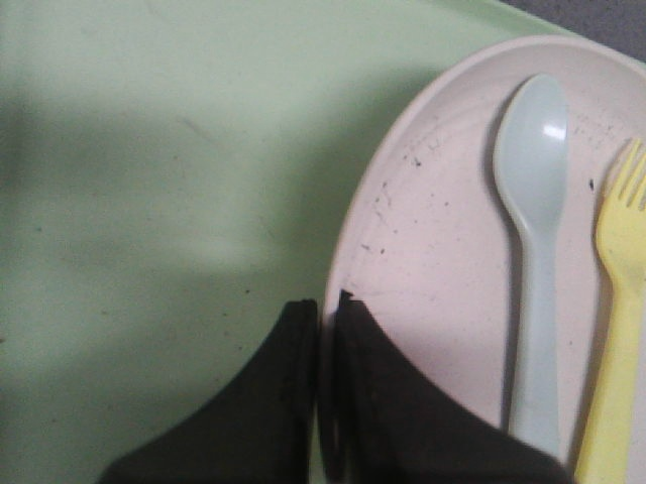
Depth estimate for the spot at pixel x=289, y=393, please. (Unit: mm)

75 millimetres.

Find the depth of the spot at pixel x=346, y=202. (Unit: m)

0.178 metres.

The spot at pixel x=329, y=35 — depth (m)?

0.190 metres.

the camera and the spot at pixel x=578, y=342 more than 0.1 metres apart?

Yes.

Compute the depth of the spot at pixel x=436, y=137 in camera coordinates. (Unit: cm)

15.4 centimetres.

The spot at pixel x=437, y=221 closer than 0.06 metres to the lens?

No.

